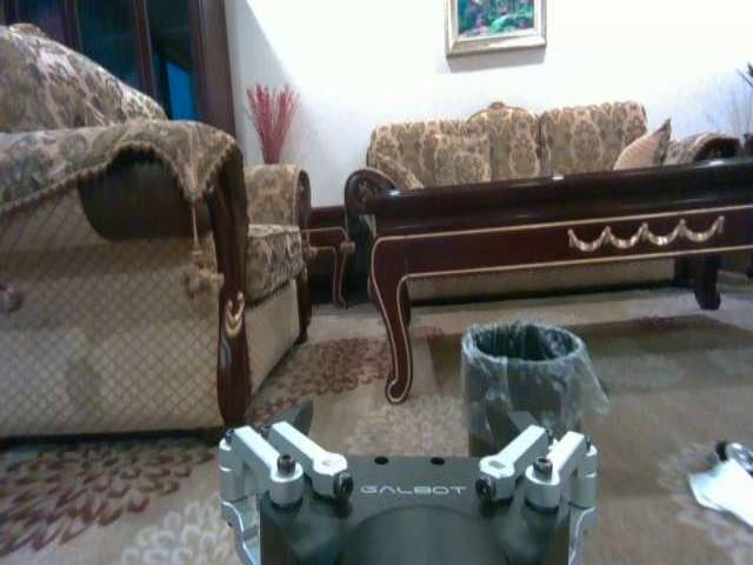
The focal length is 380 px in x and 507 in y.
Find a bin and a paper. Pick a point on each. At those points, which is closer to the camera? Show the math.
Bin: at (524, 384), depth: about 64.1 cm
Paper: at (727, 485), depth: about 72.4 cm
Comparison: 64.1 < 72.4
Closer: bin
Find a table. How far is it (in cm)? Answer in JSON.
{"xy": [553, 230], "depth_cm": 114.1}
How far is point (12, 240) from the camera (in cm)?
93.1
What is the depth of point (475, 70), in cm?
301.5
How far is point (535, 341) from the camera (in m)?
0.807
